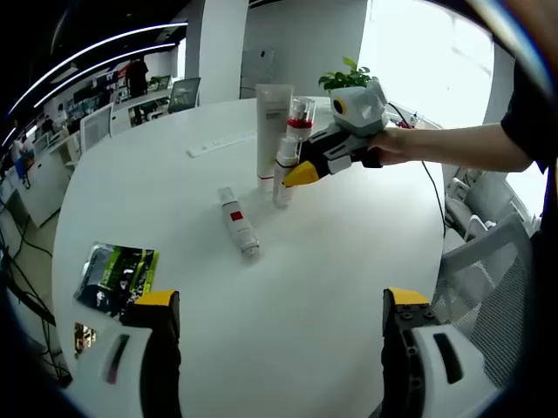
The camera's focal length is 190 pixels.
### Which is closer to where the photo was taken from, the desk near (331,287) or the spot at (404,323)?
the spot at (404,323)

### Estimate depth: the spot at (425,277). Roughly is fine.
around 224 millimeters

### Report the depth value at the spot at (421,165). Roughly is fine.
around 597 millimeters

